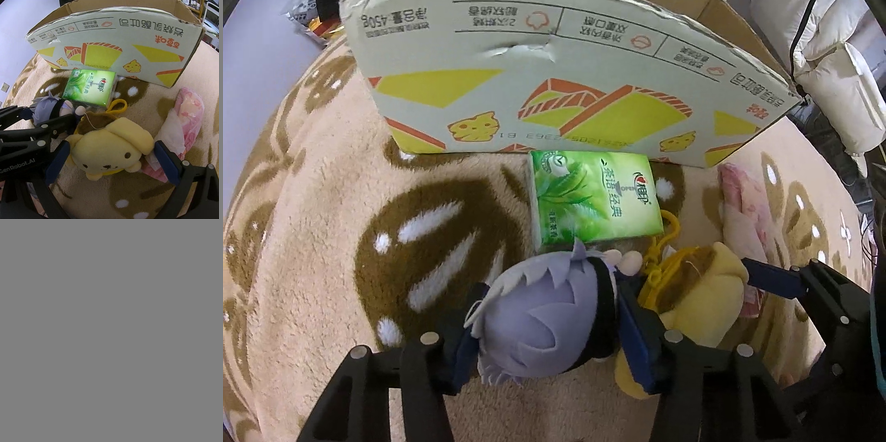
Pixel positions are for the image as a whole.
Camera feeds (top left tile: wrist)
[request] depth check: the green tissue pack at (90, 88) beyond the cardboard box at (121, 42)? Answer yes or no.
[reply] Yes.
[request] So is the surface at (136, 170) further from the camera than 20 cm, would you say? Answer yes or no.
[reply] No.
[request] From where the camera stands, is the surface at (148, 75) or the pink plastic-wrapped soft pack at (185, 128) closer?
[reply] The pink plastic-wrapped soft pack at (185, 128) sits closer.
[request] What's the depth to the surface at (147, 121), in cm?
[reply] It's roughly 13.1 cm from the lens.
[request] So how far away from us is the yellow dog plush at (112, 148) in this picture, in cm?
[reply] 8.7 cm or so.
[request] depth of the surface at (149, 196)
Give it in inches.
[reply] 3.8 in.
